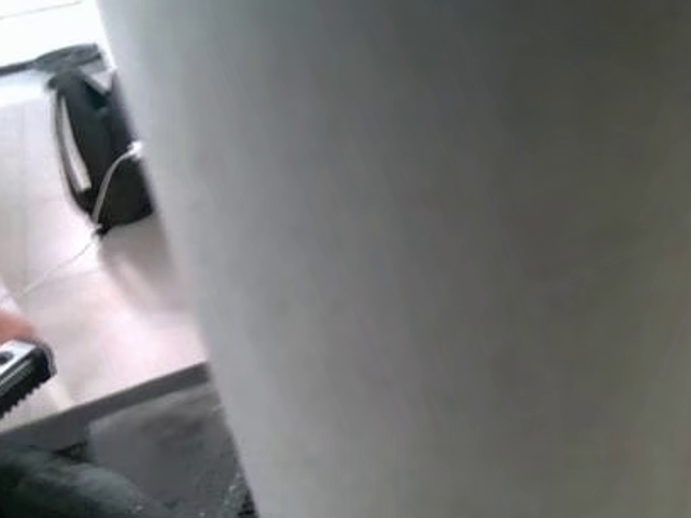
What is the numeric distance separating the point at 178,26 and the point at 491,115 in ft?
0.066

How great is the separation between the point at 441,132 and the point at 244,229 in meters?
0.016

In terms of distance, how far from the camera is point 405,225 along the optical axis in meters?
0.043

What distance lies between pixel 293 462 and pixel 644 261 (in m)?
0.032

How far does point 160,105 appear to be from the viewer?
0.048 metres

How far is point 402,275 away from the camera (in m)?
0.045

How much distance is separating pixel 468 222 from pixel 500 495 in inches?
0.88

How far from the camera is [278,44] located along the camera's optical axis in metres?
0.041

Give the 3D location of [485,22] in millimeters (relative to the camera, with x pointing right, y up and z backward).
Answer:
(8, 13, -38)

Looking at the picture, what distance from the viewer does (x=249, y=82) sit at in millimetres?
43

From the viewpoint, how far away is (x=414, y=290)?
4.5cm

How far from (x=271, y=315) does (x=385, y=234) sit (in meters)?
0.012

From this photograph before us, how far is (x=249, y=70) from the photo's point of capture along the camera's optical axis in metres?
0.043

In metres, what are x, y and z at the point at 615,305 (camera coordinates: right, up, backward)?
(0.018, -0.003, -0.043)

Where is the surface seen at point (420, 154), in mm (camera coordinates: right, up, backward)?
(5, 6, -41)

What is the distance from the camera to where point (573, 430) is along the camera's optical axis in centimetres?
4.7

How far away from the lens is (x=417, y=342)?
0.153 ft
